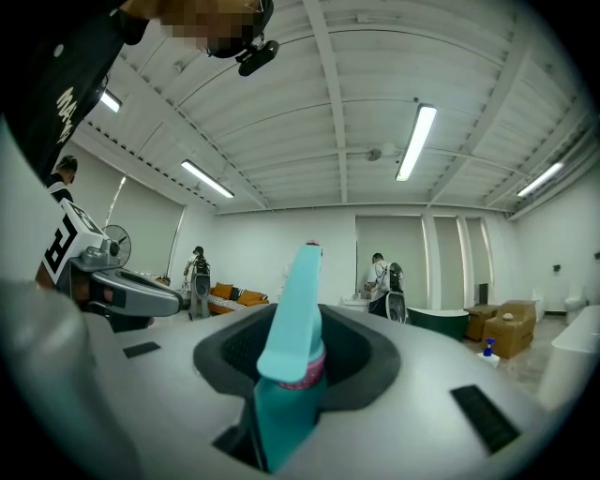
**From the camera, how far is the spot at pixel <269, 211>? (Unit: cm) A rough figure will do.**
Around 353cm.

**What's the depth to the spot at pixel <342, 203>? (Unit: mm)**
Around 2823mm.

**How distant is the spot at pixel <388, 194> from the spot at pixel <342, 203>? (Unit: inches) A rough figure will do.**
Around 39in.

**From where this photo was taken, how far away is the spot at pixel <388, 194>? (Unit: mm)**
Around 2576mm.

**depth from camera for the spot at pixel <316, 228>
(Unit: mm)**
Around 3041mm.

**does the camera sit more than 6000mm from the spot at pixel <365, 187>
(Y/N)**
N.

